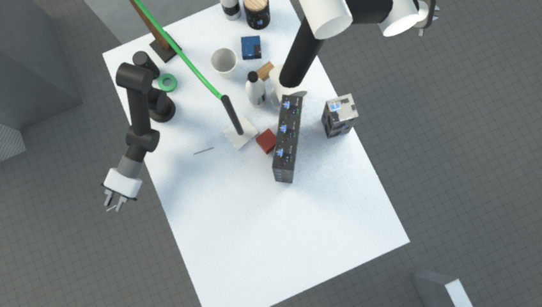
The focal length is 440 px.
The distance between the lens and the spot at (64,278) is 2.19 m.
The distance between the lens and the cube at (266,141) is 1.40 m.
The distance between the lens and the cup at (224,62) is 1.51 m.
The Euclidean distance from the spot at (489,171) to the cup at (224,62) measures 1.50 m.
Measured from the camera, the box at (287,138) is 1.15 m away.
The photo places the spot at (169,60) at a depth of 1.52 m.
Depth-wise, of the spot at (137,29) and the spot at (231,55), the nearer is the spot at (231,55).
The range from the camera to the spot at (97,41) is 2.42 m.
